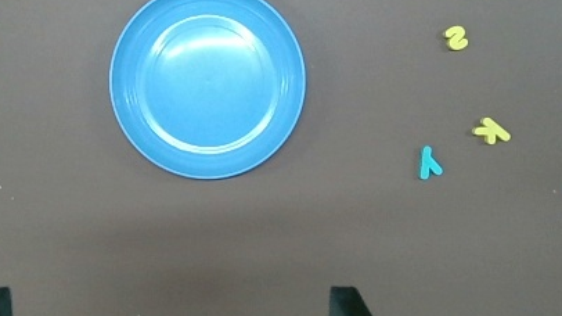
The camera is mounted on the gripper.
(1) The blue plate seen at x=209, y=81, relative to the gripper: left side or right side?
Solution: right
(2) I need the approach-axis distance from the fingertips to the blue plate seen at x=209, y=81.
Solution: 16 inches
